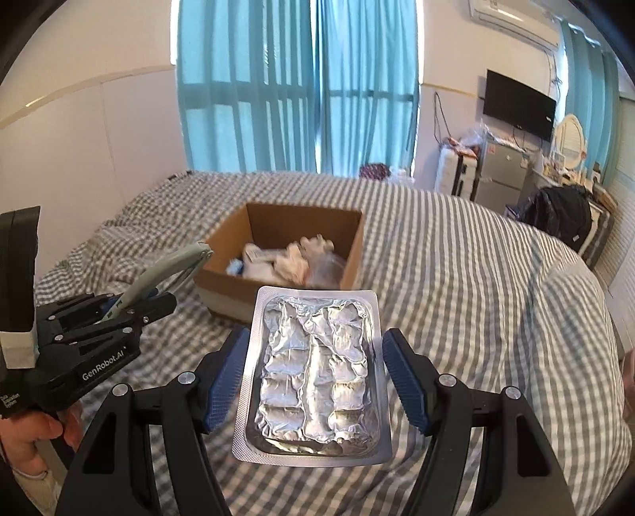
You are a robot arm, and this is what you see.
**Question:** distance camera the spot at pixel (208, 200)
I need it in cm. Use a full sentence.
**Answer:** The spot at pixel (208, 200) lies at roughly 65.4 centimeters from the camera.

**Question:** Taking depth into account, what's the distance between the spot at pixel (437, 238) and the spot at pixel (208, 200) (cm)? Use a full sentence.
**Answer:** The direct distance between the spot at pixel (437, 238) and the spot at pixel (208, 200) works out to 61.5 centimeters.

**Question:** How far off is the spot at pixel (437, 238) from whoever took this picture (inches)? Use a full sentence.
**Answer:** The depth of the spot at pixel (437, 238) is 17.7 inches.

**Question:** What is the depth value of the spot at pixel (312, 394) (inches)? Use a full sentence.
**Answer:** Relative to the camera, the spot at pixel (312, 394) sits at a depth of 3.6 inches.

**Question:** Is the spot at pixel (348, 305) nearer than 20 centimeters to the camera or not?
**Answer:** yes

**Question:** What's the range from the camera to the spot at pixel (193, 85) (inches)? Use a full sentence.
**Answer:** The distance between the lens and the spot at pixel (193, 85) is 29.9 inches.

